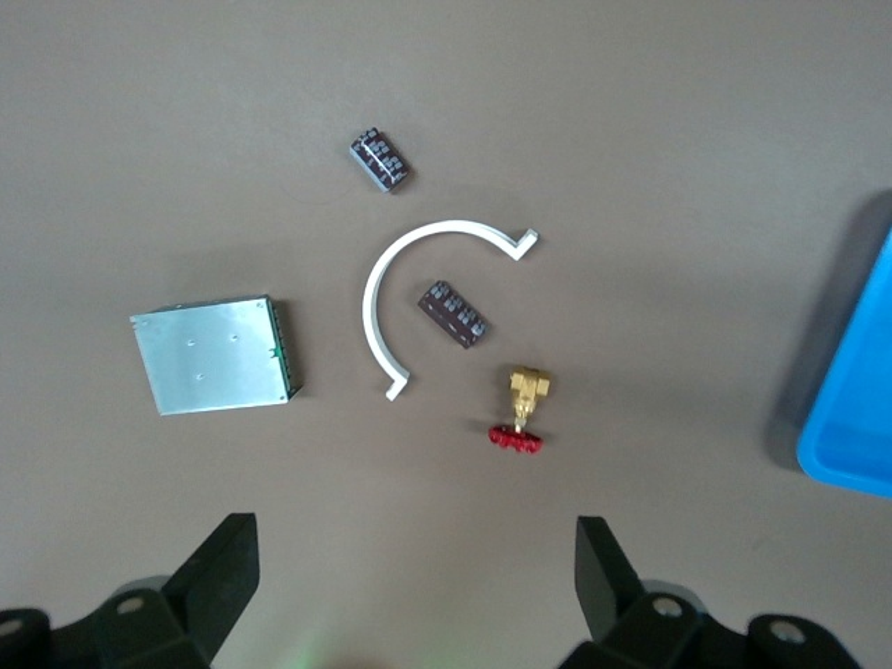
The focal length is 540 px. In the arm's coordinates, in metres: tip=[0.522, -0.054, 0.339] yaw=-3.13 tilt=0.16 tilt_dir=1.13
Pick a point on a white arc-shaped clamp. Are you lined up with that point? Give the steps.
White arc-shaped clamp: pixel (496, 237)
Spot straight below the gripper: (464, 326)
Gap right in the image ≈ 0.028 m
Gap up in the image ≈ 0.077 m
Image right, in the arm's axes = (cos(yaw), sin(yaw)) = (cos(-3.13), sin(-3.13)) = (-1.000, -0.012)
Image up, in the arm's axes = (-sin(yaw), cos(yaw)) = (0.012, -1.000)
Move = gap right · image right + gap up · image up = 0.028 · (-1.000, -0.012) + 0.077 · (0.012, -1.000) = (-0.027, -0.077) m
Target = tip + move = (0.522, -0.054) + (-0.027, -0.077) = (0.495, -0.131) m
Length of the move = √((-0.027)² + (-0.077)²) = 0.082 m
Lined up (within 0.02 m)? 0.082 ≥ 0.02, so no
